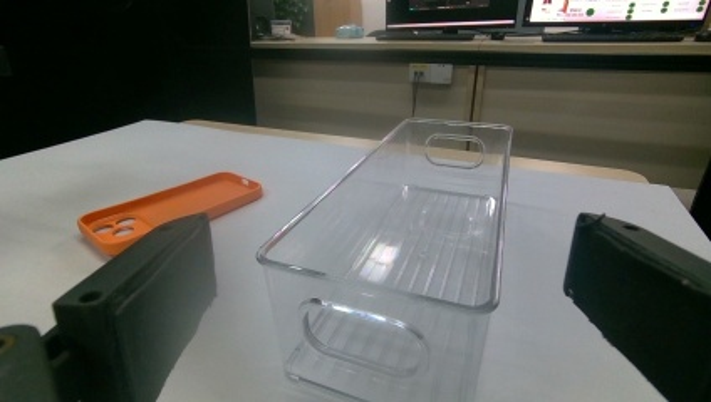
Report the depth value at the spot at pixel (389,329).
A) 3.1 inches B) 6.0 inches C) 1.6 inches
B
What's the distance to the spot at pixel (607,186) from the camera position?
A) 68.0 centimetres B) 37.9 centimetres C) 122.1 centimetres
B
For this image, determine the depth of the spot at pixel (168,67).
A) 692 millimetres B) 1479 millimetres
B
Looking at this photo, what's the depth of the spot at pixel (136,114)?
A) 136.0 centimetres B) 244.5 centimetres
A
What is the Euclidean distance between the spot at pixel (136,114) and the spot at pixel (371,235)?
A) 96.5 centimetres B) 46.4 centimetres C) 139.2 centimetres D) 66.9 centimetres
C
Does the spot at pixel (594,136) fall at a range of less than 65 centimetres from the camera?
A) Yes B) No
B
